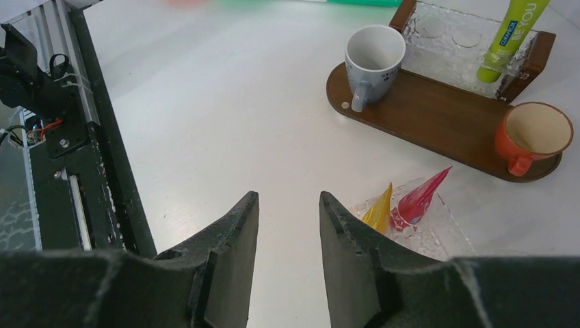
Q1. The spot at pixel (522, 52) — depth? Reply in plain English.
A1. 0.364 metres from the camera.

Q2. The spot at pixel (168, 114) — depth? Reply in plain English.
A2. 0.491 metres from the camera.

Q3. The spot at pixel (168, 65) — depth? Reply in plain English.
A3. 0.529 metres from the camera.

